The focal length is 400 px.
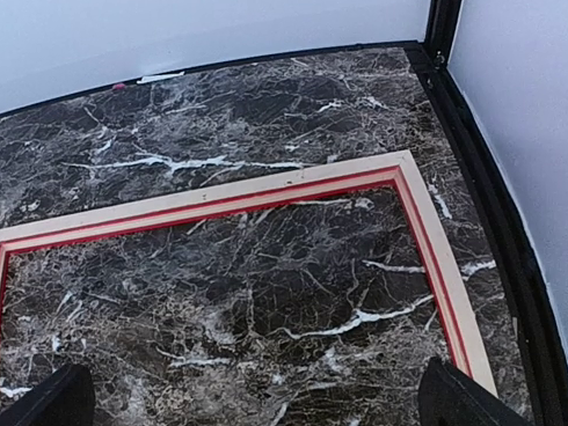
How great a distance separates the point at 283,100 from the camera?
422mm

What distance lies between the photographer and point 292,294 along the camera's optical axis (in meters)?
0.313

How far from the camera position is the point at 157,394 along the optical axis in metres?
0.277

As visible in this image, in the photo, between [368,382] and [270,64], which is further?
[270,64]

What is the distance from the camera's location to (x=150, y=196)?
37.1 cm

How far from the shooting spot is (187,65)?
1.581ft

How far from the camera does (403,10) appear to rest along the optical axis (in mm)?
447

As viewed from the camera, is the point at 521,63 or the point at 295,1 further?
the point at 295,1

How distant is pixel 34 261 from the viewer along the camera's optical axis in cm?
34.2

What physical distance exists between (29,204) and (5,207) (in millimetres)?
38

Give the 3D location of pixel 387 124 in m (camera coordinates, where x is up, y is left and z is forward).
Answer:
(0.090, -0.108, 0.394)

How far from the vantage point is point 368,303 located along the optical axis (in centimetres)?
30.4

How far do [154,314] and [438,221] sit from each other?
0.820ft

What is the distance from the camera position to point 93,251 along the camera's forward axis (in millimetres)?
344

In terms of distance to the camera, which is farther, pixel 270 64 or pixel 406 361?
pixel 270 64

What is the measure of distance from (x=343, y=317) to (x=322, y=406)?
0.071m

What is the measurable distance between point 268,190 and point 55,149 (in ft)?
0.888

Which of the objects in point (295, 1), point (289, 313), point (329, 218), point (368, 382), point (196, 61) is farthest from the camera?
point (196, 61)

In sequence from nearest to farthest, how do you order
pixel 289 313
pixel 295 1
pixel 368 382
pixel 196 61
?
pixel 368 382 < pixel 289 313 < pixel 295 1 < pixel 196 61

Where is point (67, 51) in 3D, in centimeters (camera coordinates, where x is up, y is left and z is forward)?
(20.6, 27.6, 42.7)

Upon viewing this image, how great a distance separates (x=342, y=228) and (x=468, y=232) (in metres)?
0.114

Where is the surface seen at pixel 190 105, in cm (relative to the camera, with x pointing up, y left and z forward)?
(12.1, 10.5, 43.0)

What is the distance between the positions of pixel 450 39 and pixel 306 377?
444mm
